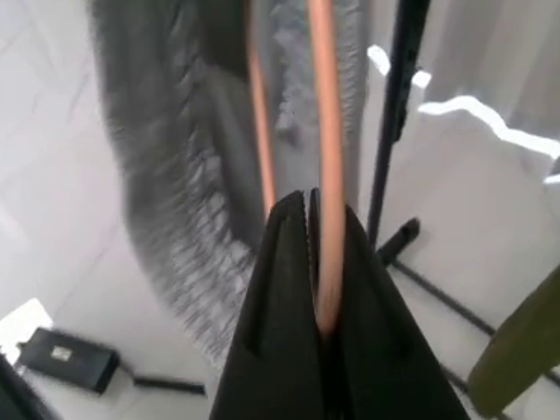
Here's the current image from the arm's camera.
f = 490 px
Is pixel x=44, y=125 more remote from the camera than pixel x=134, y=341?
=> yep
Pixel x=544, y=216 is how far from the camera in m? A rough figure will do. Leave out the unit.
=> 1.3
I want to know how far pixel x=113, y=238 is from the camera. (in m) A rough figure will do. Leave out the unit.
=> 1.3
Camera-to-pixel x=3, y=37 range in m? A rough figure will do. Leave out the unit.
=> 1.8
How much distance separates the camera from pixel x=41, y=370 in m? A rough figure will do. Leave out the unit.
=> 1.0
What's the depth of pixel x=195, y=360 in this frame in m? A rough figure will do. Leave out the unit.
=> 1.1
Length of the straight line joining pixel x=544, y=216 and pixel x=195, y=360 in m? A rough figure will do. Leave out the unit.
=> 0.9
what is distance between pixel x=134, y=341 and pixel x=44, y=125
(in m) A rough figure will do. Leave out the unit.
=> 0.8
